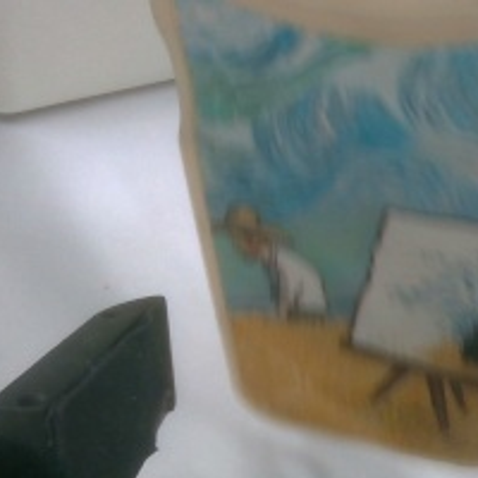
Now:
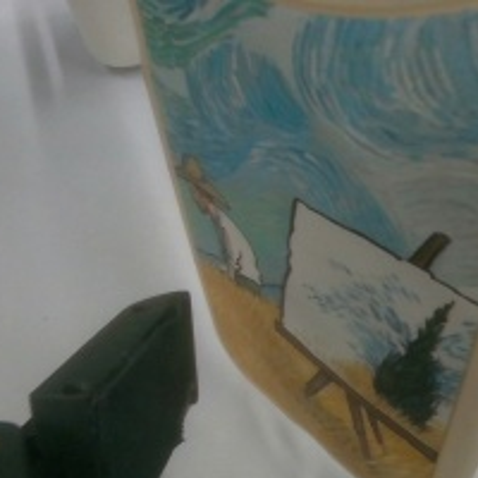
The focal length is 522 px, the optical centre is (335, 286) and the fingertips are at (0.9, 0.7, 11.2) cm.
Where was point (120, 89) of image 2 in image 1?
[11, 138]
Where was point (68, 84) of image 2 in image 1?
out of view
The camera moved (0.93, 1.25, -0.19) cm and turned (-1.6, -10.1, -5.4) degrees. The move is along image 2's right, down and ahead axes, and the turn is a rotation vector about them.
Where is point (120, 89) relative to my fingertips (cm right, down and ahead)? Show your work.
In image 1: (11, 138)
Lens distortion: small
Without the rotation = (11, 138) rotated by (1.6, 10.1, 5.4) degrees = (139, 112)
Shift in y = 112 - 89 = 23 px
Pixels from centre = 112 - 286 = -174 px
Depth = (focal length * move down - pixels from centre * move ahead) / shift = (522 * 1.25 - (-174) * (-0.19)) / 23 = (652.5 - 33.06) / 23 = 619.44 / 23 = 26.9 cm
Right of the camera ≈ -11.2 cm
Down from the camera ≈ -10.3 cm
From the fingertips = (right, down, depth) - fingertips = (-11.2, -10.3, 26.9) - (0.9, 0.7, 11.2) = (-12.1, -11.0, 15.7) cm
Between the fingers? no
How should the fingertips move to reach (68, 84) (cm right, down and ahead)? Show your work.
In image 1: out of view, so can't triangulate
Estimated depth ≈ 27.9 cm
Right of the camera ≈ -14.5 cm
Down from the camera ≈ -10.9 cm
From the fingertips = (right, down, depth) - fingertips = (-14.5, -10.9, 27.9) - (0.9, 0.7, 11.2) = (-15.4, -11.6, 16.7) cm
Between the fingers? no
